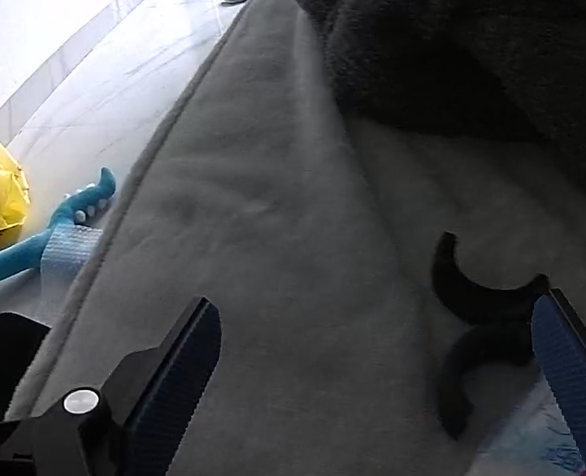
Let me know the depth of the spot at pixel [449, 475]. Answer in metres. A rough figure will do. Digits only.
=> 0.15
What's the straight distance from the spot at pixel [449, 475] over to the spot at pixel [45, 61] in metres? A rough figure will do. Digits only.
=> 1.53
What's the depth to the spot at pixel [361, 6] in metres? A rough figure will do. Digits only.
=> 0.24
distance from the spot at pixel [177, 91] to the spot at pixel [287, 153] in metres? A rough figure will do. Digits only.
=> 1.05
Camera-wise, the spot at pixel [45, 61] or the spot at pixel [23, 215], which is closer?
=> spot at pixel [23, 215]
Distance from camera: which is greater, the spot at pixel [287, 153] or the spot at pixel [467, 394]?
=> spot at pixel [287, 153]
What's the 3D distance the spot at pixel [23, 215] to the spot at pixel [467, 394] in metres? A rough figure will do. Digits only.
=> 1.02
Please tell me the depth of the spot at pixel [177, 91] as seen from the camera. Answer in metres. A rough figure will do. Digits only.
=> 1.23
